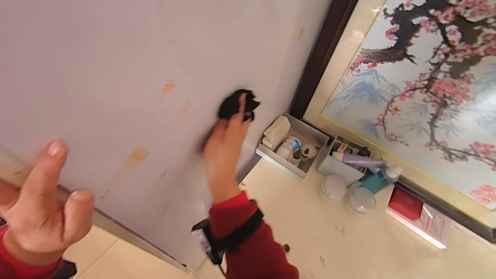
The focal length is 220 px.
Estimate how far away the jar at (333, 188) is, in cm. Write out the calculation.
Endpoints: (319, 188), (347, 188)
Real span ~ 7.8 cm
Span in the image = 347 - 319 = 28 px
Distance from the camera = focal length * real span / span in the image = 220 * 7.8 / 28 = 61.3 cm
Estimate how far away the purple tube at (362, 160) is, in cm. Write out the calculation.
Endpoints: (331, 156), (385, 165)
Real span ~ 14.5 cm
Span in the image = sqrt((385 - 331)**2 + (165 - 156)**2) = 55 px
Distance from the camera = focal length * real span / span in the image = 220 * 14.5 / 55 = 58.0 cm
